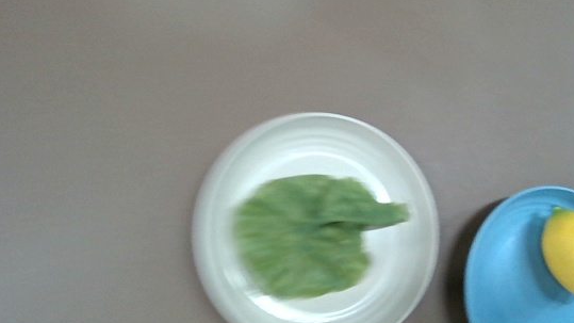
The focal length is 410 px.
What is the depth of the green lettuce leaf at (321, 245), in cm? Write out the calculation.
Real size ≈ 10.1 cm
Endpoints: (321, 175), (321, 294)
Apparent size = 294 - 175 = 119 px
Distance from the camera = focal length * real size / apparent size = 410 * 10.1 / 119 = 34.8 cm
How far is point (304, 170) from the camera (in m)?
0.360
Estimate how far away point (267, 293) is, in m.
0.333
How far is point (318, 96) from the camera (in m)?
0.379
